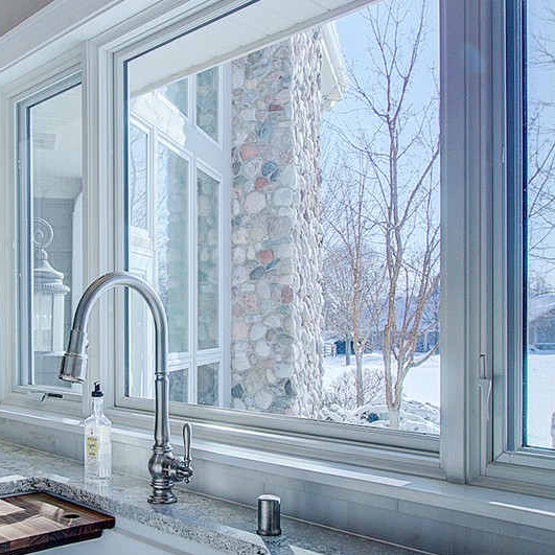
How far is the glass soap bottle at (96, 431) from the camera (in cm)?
181.1
